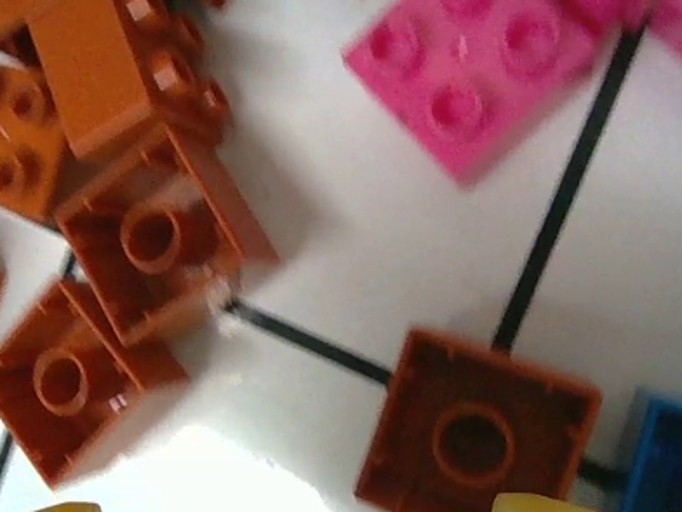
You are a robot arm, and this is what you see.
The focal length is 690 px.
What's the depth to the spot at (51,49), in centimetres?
Approximately 13.2 cm.

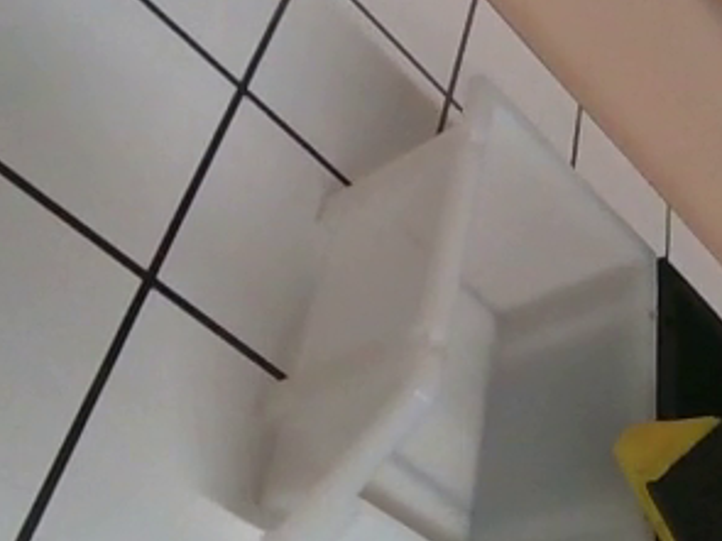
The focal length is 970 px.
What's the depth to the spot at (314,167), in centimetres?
Approximately 39.4 cm.

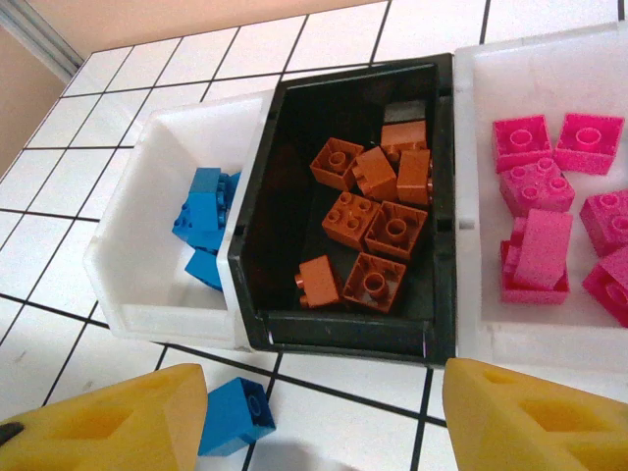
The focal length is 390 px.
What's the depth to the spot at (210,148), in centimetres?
Approximately 33.8 cm.

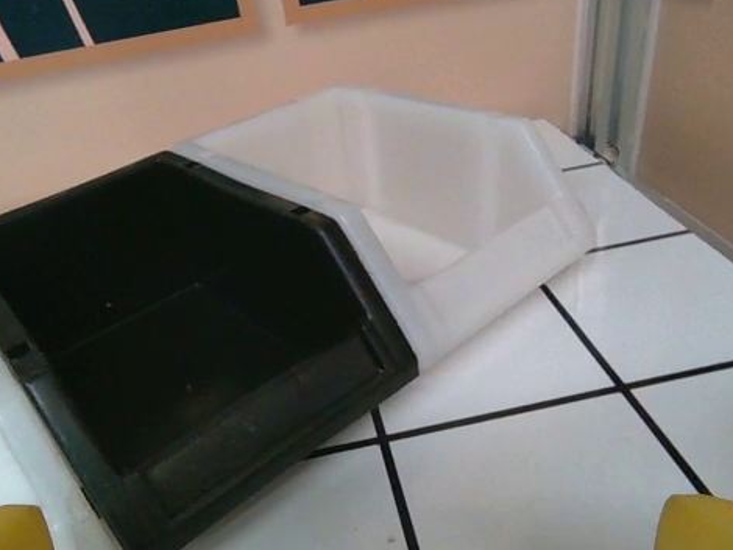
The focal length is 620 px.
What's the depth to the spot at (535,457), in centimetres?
Approximately 22.8 cm.

